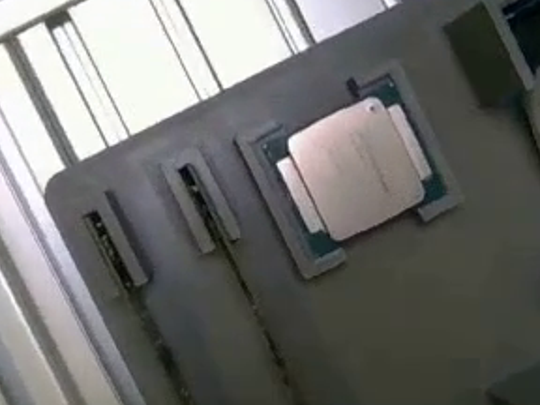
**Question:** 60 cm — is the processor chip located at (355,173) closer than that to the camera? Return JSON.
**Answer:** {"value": true}

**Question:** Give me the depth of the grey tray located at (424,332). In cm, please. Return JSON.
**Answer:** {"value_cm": 28.4}

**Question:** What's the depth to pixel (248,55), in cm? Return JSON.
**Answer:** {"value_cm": 28.3}

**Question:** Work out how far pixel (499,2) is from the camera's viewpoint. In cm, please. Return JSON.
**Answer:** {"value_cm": 24.9}

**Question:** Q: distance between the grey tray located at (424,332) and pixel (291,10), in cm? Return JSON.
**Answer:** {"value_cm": 13.2}

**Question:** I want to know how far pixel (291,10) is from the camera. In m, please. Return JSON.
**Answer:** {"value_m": 0.287}

